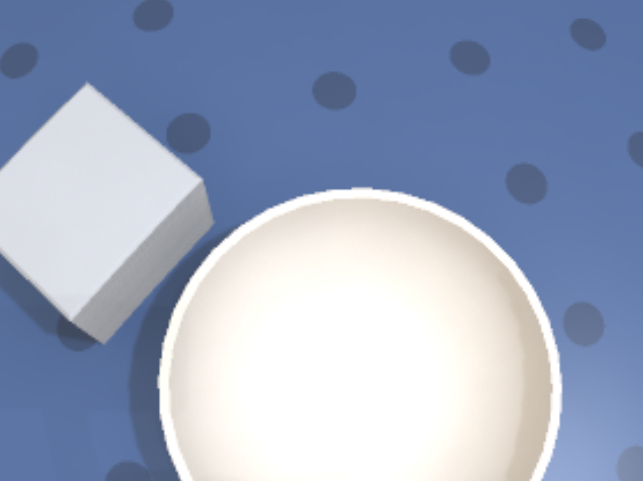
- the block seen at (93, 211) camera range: 204mm
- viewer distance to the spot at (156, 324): 238mm
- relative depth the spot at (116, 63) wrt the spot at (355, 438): 40mm
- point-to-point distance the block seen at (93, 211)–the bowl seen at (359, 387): 99mm
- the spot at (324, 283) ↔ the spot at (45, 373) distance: 99mm
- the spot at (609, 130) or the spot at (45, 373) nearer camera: The spot at (45, 373)
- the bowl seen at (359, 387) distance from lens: 231mm
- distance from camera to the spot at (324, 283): 238mm
